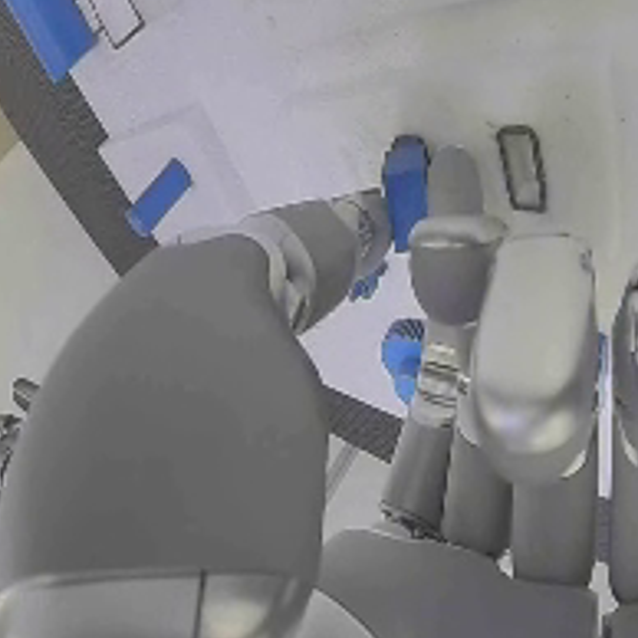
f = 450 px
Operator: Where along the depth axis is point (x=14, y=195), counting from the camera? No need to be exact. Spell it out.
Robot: One hundred twenty-seven centimetres.
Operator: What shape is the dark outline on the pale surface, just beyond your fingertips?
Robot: A narrow rectangle with rounded corners
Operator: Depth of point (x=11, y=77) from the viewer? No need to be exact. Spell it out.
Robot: Thirty-nine centimetres.
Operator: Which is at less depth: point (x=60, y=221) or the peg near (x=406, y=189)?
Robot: The peg near (x=406, y=189).
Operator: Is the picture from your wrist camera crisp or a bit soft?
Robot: A bit soft and grainy
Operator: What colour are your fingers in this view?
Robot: Grey
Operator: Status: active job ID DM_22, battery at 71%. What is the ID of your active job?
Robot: The active job ID is DM_22.
